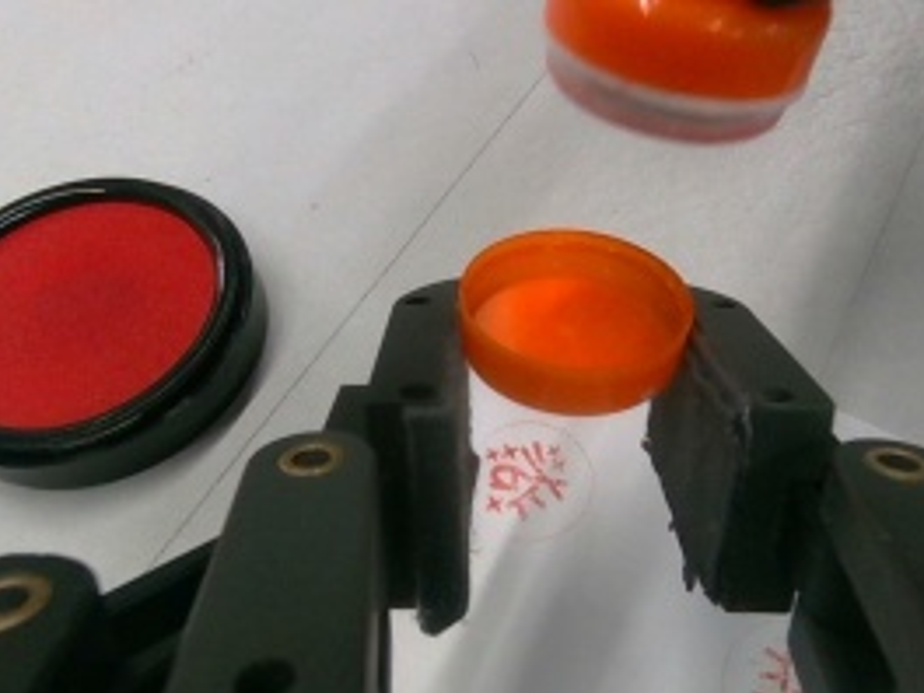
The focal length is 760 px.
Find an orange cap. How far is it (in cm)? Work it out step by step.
Pixel: (575, 306)
Edge pixels: (463, 322), (691, 322)
Size in the image = 691 - 463 = 228 px
True size: about 2.5 cm
Distance = focal length * true size / size in the image = 760 * 2.5 / 228 = 8.3 cm
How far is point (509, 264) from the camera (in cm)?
8.7
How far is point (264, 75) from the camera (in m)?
0.200
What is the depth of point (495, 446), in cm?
14.6
